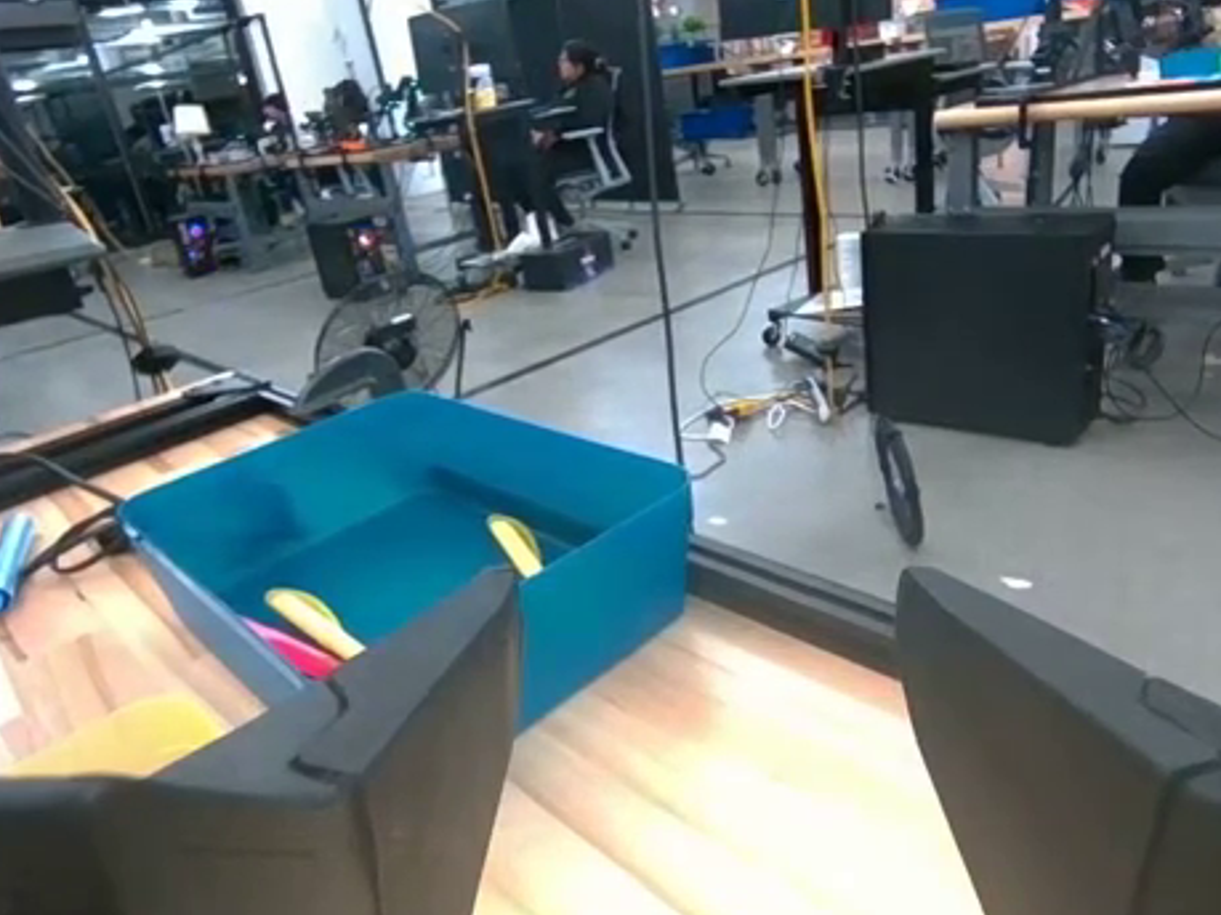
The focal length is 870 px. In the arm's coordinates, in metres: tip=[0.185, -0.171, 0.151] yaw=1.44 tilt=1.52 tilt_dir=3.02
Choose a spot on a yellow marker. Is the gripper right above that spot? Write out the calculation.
Yellow marker: pixel (296, 602)
Going straight down, the gripper lands: below the picture
Gap right in the picture ≈ -0.200 m
Gap up in the picture ≈ 0.272 m
Picture right, in the arm's axes = (cos(yaw), sin(yaw)) = (cos(1.44), sin(1.44)) = (0.130, 0.991)
Picture up, in the arm's axes = (-sin(yaw), cos(yaw)) = (-0.991, 0.130)
Move = gap right × picture right + gap up × picture up = -0.200 × (0.130, 0.991) + 0.272 × (-0.991, 0.130) = (-0.296, -0.163) m
New position = tip + move = (0.185, -0.171) + (-0.296, -0.163) = (-0.111, -0.334) m
Length of the move = √((-0.296)² + (-0.163)²) = 0.338 m
Lined up (within 0.02 m)? 0.338 ≥ 0.02, so no
